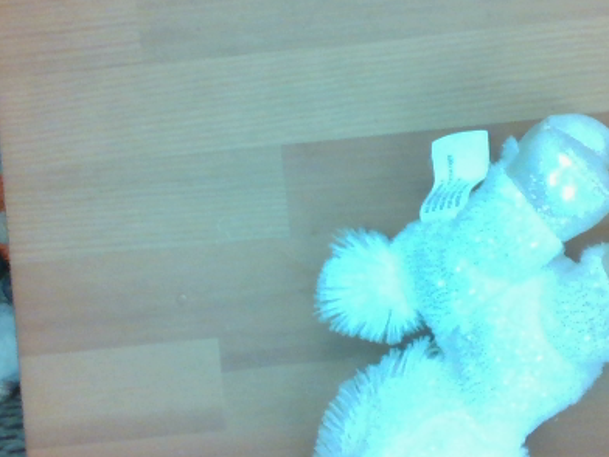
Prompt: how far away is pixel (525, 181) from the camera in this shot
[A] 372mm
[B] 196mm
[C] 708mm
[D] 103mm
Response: A

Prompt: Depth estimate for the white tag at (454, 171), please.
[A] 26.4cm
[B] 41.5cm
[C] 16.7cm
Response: B

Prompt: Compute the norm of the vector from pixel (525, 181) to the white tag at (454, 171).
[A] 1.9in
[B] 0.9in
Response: A

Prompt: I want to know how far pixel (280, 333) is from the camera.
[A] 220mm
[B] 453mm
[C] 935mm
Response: B

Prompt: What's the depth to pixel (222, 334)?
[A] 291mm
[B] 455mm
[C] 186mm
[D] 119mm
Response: B

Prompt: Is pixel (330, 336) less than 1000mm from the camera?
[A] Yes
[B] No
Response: A

